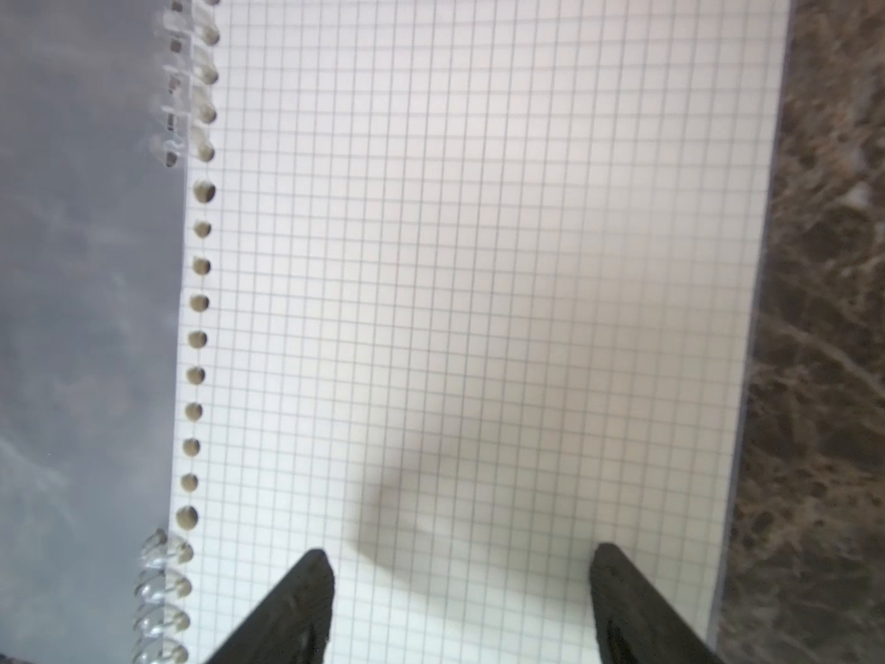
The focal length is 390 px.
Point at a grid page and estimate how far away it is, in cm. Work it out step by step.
Position in the image: (474, 251)
Endpoints: (181, 327), (745, 358)
Apparent size = √((745 - 181)² + (358 - 327)²) = 565 px
Real size ≈ 15.6 cm
Distance = focal length · real size / apparent size = 390 · 15.6 / 565 = 10.8 cm
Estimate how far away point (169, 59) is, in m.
0.117
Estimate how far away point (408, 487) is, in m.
0.110
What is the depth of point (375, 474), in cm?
11.2
